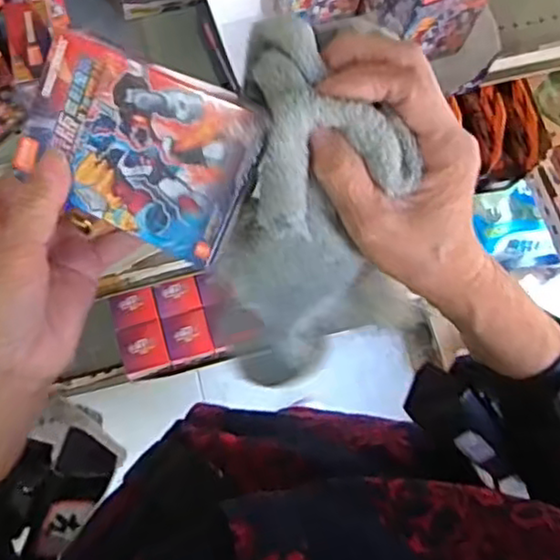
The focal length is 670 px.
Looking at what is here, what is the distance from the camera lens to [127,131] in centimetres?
28.6

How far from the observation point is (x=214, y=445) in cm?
39.0

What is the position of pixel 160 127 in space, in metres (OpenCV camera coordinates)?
(-0.052, -0.067, 0.283)

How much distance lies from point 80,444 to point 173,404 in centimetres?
98.7

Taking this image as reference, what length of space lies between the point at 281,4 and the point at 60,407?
93.5cm

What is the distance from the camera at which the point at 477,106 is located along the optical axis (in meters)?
0.802

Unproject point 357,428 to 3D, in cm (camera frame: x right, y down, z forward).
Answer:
(4.7, 9.2, 46.0)

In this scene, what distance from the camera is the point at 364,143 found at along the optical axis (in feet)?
0.916

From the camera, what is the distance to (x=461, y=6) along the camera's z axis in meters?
0.567

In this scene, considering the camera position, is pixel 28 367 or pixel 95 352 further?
pixel 95 352

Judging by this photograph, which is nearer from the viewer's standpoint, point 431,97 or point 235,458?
point 431,97

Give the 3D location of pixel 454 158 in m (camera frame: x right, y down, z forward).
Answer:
(0.073, -0.053, 0.288)

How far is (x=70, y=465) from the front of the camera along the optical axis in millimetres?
332

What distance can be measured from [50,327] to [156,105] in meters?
0.111

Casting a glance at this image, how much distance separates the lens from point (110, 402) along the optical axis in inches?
51.25

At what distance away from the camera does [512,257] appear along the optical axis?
4.180 feet

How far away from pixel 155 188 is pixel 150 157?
0.014 meters

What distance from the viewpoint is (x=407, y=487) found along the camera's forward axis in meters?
0.287

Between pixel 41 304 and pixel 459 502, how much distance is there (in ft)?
0.616

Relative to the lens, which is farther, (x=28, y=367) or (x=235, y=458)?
(x=235, y=458)

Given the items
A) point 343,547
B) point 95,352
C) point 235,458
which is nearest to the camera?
point 343,547

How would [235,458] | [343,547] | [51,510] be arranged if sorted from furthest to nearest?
1. [235,458]
2. [51,510]
3. [343,547]

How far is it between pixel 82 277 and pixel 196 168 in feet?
0.265
